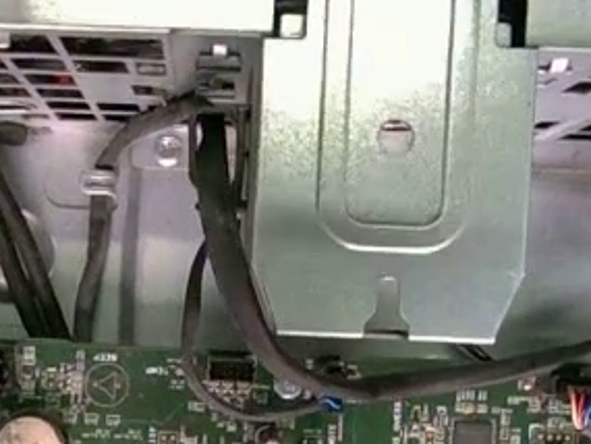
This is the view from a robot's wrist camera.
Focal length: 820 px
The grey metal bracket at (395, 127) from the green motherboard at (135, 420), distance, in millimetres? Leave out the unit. 117
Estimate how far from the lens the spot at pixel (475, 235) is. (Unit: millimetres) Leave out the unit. 151
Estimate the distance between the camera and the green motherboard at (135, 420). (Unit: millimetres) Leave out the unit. 221
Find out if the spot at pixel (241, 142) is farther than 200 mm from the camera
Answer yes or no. No.
